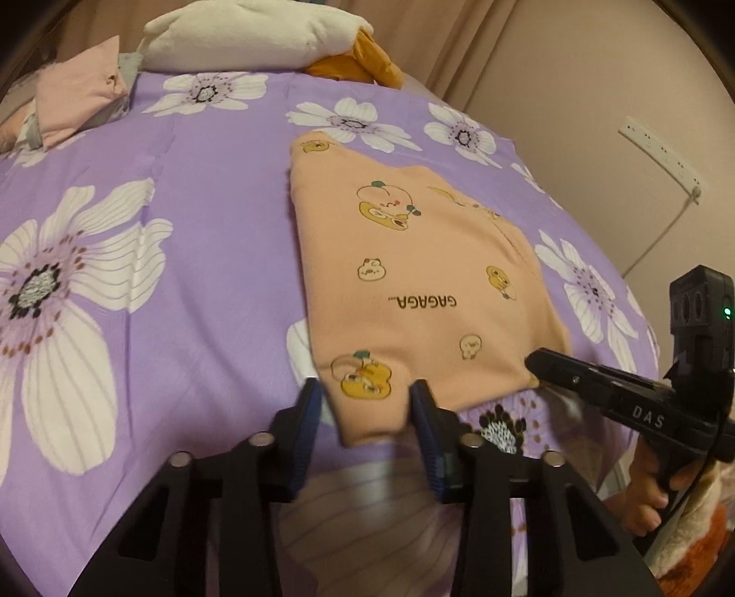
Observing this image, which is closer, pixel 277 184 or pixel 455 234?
pixel 455 234

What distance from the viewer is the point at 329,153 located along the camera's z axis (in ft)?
0.60

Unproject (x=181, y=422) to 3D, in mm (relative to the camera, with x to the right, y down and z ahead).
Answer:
(-71, 41, 86)

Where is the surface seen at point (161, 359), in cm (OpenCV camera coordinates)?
(-8.6, 1.9, 9.5)

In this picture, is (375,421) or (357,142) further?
(357,142)

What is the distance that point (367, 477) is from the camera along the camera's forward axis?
9.7 cm

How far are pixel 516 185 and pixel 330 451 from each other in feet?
2.00

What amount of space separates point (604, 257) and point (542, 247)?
326 mm

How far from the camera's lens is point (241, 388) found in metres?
0.10

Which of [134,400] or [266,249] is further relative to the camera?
[266,249]

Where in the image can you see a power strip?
(662, 152)

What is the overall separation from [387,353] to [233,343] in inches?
2.66

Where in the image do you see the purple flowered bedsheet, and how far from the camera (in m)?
(183,275), 0.126 m

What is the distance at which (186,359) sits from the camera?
10.0 centimetres

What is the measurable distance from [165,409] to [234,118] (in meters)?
0.39

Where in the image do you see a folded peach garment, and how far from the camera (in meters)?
(413, 285), 0.136 meters

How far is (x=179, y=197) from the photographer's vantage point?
0.16 metres

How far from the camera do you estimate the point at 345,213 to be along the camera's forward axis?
6.04 inches

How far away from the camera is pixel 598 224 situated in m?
0.72

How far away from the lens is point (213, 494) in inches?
2.40
